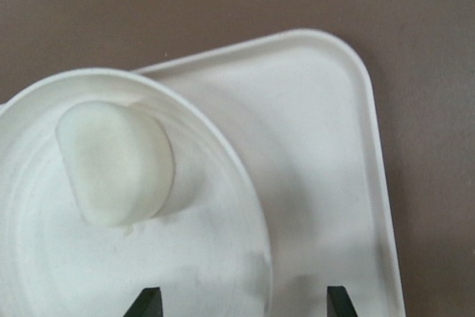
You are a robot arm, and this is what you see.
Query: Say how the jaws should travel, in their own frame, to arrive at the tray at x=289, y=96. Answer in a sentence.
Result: 2.1 centimeters right, 9.1 centimeters up and 3.7 centimeters forward to get there.
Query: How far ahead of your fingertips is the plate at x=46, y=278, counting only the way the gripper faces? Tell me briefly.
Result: Something like 6.7 centimeters.
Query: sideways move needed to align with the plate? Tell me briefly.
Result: It's 12.7 centimeters left.
